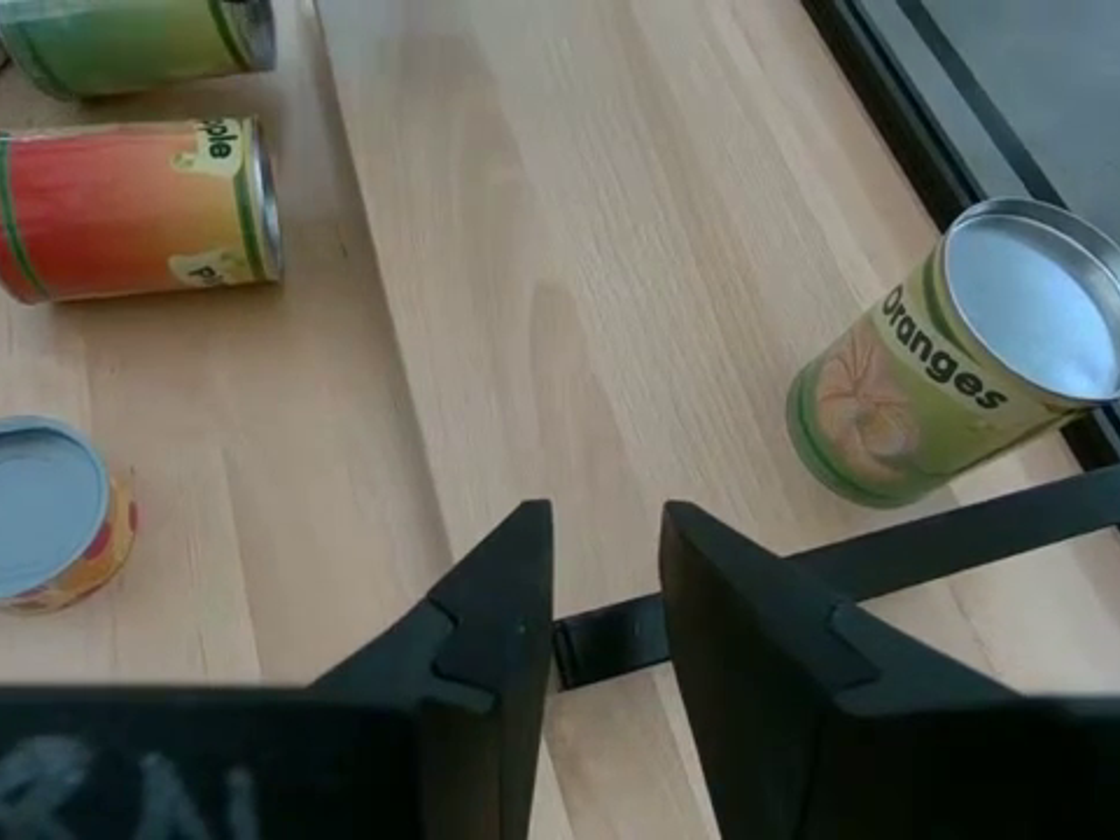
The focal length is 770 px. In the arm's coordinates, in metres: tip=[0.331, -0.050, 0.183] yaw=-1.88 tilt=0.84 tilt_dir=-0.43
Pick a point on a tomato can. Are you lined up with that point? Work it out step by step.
Tomato can: at (17, 516)
Where the gripper would land, going straight down: (496, 709)
Offset right in the picture ~ -0.169 m
Offset up in the picture ~ 0.056 m
Picture right, in the arm's axes = (cos(yaw), sin(yaw)) = (cos(-1.88), sin(-1.88)) = (-0.304, -0.953)
Picture up, in the arm's axes = (-sin(yaw), cos(yaw)) = (0.953, -0.304)
Move = offset right * picture right + offset up * picture up = -0.169 * (-0.304, -0.953) + 0.056 * (0.953, -0.304) = (0.105, 0.144) m
New position = tip + move = (0.331, -0.050) + (0.105, 0.144) = (0.436, 0.094) m
Length of the move = sqrt(0.105**2 + 0.144**2) = 0.178 m
Lined up (within 0.02 m)? 0.178 >= 0.02, so no
